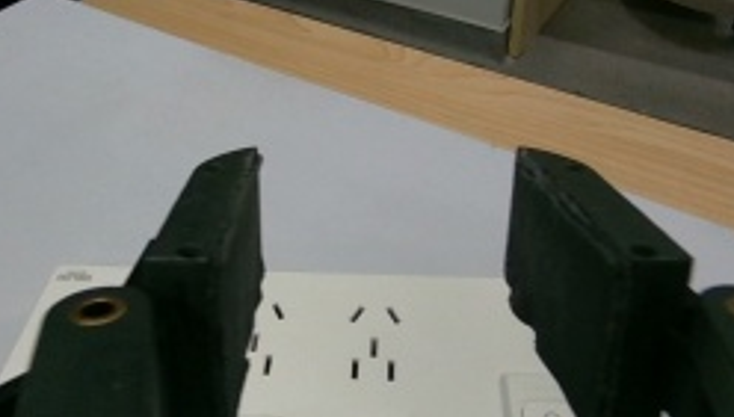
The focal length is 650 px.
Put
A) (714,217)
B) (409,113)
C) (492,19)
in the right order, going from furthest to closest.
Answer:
(492,19)
(409,113)
(714,217)

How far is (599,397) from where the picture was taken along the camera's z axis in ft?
0.260

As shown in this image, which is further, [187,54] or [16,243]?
[187,54]

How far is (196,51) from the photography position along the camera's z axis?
43.4 cm

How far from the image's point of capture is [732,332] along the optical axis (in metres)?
0.065

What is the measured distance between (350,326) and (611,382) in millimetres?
172

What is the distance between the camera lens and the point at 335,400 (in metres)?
0.223

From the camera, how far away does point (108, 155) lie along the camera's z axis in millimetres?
357

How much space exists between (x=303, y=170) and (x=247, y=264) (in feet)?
0.839

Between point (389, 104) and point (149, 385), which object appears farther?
point (389, 104)

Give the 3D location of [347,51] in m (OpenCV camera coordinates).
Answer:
(-0.015, -0.116, 0.467)

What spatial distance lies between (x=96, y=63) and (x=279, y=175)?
7.27 inches

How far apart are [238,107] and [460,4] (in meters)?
1.219

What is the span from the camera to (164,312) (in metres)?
0.072

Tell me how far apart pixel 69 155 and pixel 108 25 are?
0.154 metres

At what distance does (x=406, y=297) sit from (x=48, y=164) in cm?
22.7

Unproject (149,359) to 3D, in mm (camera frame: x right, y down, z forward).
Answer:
(-20, 14, 60)

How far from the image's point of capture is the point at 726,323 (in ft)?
0.218

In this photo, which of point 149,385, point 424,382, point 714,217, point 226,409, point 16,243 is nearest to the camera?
point 149,385

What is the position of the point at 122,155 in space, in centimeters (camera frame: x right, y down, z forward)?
(-13.9, -3.0, 35.7)

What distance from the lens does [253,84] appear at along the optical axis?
15.86 inches

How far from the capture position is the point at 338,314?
248mm

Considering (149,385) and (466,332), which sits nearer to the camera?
(149,385)
